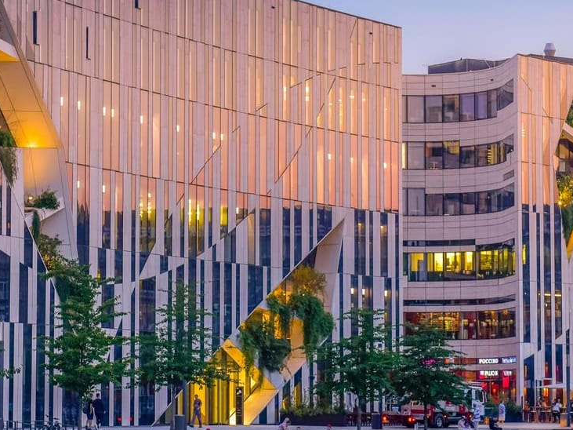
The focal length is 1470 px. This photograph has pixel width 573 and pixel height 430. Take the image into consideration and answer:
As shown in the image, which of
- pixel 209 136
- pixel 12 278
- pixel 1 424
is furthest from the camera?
pixel 209 136

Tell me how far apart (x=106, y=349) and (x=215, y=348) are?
20372 millimetres

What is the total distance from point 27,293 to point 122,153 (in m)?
9.89

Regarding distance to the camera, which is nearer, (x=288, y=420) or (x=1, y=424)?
(x=1, y=424)

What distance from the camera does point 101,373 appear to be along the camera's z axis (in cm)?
5647

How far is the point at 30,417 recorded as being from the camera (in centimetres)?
6695

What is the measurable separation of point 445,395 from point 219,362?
37.2 ft

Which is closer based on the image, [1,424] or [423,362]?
[1,424]

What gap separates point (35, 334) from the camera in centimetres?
6822

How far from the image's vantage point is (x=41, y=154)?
72.2 meters

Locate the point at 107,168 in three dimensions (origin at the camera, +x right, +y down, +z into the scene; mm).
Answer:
(-8904, -2322, 73524)

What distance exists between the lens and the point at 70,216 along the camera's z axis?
71355mm

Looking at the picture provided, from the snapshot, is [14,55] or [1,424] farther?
[14,55]

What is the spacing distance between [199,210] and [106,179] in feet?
23.6

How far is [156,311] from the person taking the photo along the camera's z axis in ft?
235

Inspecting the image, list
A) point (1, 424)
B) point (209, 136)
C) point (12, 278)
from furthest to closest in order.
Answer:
point (209, 136), point (12, 278), point (1, 424)

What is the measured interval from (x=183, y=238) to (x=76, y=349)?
69.3 feet

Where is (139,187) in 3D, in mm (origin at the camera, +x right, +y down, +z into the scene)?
(-7508, -1383, 75554)

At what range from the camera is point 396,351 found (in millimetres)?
73243

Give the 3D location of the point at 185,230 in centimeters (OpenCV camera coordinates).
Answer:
(-535, 81, 7806)

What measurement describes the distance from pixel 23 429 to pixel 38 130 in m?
15.2

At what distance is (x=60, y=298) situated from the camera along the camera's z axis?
70215mm

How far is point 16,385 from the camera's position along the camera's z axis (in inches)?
2617
